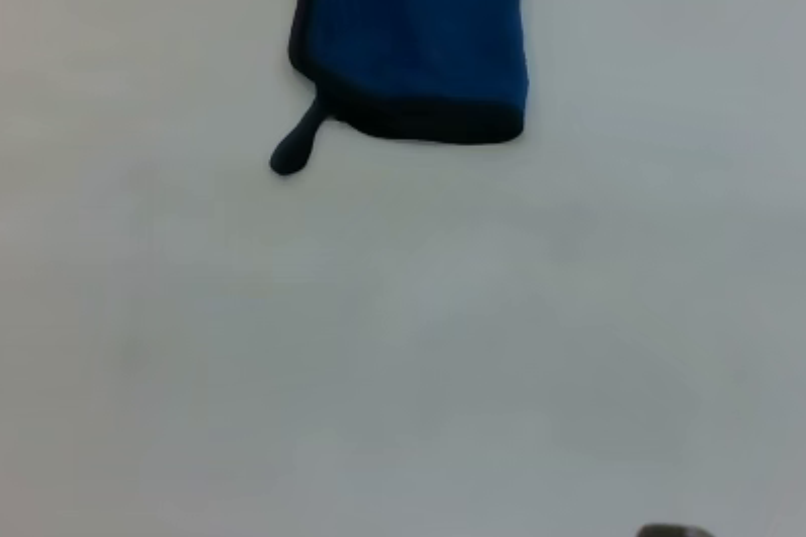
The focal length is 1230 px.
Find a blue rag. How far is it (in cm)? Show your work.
Position in the image: (407, 29)
Edge pixels: (289, 48), (523, 54)
Size in the image = sqrt((523 - 289)**2 + (54 - 48)**2) = 234 px
Physical size ~ 11.1 cm
Distance = focal length * physical size / size in the image = 1230 * 11.1 / 234 = 58.3 cm
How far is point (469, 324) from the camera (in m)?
0.522
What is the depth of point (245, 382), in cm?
51.0
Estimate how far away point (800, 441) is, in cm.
49.7
